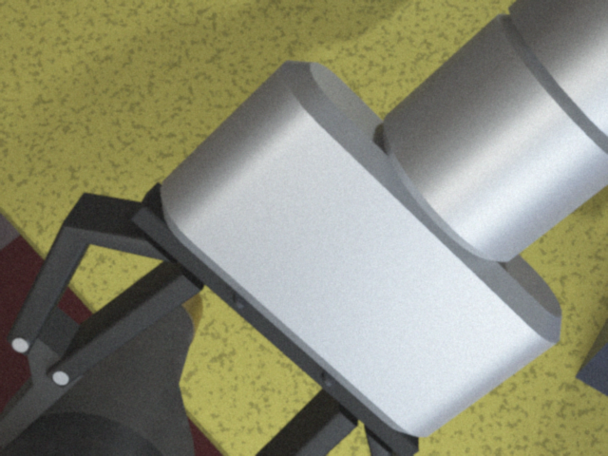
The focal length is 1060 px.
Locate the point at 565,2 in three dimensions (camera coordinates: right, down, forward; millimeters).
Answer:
(60, -51, 243)

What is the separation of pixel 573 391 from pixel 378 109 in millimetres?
235

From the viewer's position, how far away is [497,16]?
0.856 ft

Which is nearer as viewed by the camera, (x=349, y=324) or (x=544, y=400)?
(x=349, y=324)

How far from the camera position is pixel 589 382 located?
0.671m

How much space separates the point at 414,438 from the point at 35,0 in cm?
57.2

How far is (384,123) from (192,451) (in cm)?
14.2

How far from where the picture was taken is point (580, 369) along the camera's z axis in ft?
2.193

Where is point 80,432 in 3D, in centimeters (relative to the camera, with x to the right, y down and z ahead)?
(-6.7, 6.1, 31.7)

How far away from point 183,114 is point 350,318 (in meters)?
0.485

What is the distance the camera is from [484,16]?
2.579ft

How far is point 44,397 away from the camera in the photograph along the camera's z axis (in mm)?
314

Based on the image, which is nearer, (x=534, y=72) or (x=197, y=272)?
(x=534, y=72)

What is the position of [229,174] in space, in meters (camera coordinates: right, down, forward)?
(-0.019, -0.014, 0.270)

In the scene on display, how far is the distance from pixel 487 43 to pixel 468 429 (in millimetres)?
446

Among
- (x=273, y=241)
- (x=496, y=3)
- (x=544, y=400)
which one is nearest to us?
(x=273, y=241)

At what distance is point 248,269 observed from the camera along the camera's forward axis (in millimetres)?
280

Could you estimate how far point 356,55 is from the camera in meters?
0.770

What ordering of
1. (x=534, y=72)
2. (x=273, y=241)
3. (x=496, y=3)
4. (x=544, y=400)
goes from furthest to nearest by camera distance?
(x=496, y=3) → (x=544, y=400) → (x=273, y=241) → (x=534, y=72)

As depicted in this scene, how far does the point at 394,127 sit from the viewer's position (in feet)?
0.872

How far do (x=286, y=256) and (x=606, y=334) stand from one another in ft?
1.346

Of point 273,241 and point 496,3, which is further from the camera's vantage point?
point 496,3

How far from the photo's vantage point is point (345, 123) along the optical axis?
0.864 ft
